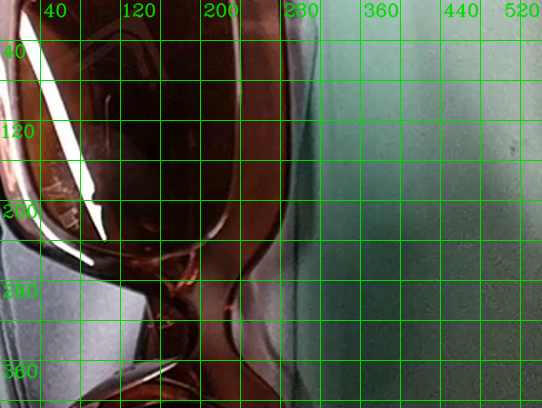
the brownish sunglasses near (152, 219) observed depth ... 83 millimetres
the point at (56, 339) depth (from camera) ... 85 millimetres
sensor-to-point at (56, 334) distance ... 85 millimetres
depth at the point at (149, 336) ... 86 millimetres
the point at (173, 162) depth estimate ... 83 millimetres
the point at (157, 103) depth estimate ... 81 millimetres
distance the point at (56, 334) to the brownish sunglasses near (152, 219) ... 27 millimetres
